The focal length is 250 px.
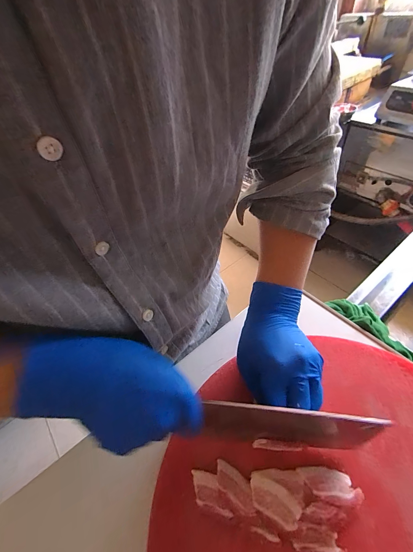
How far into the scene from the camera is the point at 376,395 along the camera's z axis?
32.2 cm

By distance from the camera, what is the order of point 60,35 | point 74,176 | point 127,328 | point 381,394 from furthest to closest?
1. point 381,394
2. point 127,328
3. point 74,176
4. point 60,35

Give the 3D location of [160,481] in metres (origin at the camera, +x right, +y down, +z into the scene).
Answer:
(-0.051, 0.230, 0.281)

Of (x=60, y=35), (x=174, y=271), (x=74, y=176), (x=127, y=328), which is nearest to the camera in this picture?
(x=60, y=35)

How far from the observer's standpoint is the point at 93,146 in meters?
0.136

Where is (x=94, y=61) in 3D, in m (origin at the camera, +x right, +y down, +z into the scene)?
(-0.050, -0.096, 0.112)

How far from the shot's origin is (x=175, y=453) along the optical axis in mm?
295

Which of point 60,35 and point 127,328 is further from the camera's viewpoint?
point 127,328

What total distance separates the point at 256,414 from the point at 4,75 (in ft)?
1.176

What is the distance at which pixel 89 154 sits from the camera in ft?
0.454

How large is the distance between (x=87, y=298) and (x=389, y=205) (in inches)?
56.47

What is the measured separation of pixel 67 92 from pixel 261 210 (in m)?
0.236

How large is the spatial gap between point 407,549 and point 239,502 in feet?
0.513

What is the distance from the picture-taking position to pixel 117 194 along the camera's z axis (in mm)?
166

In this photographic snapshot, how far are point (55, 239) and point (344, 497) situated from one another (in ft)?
1.163

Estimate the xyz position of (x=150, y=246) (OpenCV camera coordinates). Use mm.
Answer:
(-52, -27, 234)

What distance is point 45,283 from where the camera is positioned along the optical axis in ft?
0.593

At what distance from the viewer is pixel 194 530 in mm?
253

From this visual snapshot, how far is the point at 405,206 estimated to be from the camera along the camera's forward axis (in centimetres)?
121.4

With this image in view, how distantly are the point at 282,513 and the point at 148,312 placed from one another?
0.234m

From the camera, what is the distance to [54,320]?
0.184m

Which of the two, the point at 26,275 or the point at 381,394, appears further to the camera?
the point at 381,394

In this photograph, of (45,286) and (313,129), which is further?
(313,129)
